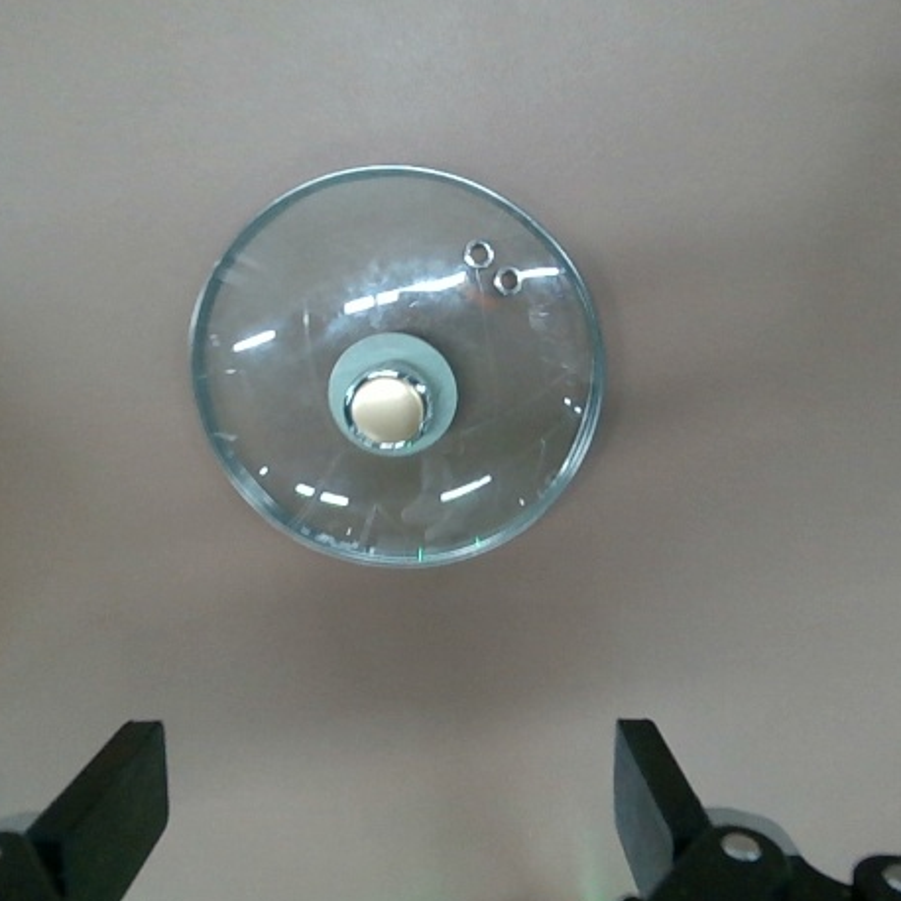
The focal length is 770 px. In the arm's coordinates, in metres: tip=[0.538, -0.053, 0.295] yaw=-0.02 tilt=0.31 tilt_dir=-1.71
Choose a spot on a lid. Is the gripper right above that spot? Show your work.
Lid: pixel (398, 357)
Where the gripper would land: (438, 371)
Error right in the image ≈ -0.020 m
Error up in the image ≈ 0.009 m
Image right, in the arm's axes = (cos(yaw), sin(yaw)) = (cos(-0.02), sin(-0.02)) = (1.000, -0.020)
Image up, in the arm's axes = (-sin(yaw), cos(yaw)) = (0.020, 1.000)
Move = error right × image right + error up × image up = -0.020 × (1.000, -0.020) + 0.009 × (0.020, 1.000) = (-0.020, 0.009) m
Target = tip + move = (0.538, -0.053) + (-0.020, 0.009) = (0.518, -0.044) m
Length of the move = √((-0.020)² + 0.009²) = 0.022 m
Lined up (within 0.02 m)? 0.022 ≥ 0.02, so no
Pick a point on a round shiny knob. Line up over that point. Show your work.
Round shiny knob: pixel (384, 406)
Where the gripper would land: (438, 371)
Error right in the image ≈ -0.026 m
Error up in the image ≈ -0.010 m
Image right, in the arm's axes = (cos(yaw), sin(yaw)) = (cos(-0.02), sin(-0.02)) = (1.000, -0.020)
Image up, in the arm's axes = (-sin(yaw), cos(yaw)) = (0.020, 1.000)
Move = error right × image right + error up × image up = -0.026 × (1.000, -0.020) + (-0.010) × (0.020, 1.000) = (-0.026, -0.009) m
Target = tip + move = (0.538, -0.053) + (-0.026, -0.009) = (0.512, -0.062) m
Length of the move = √((-0.026)² + (-0.009)²) = 0.028 m
Lined up before moving (within 0.02 m)? 0.028 ≥ 0.02, so no
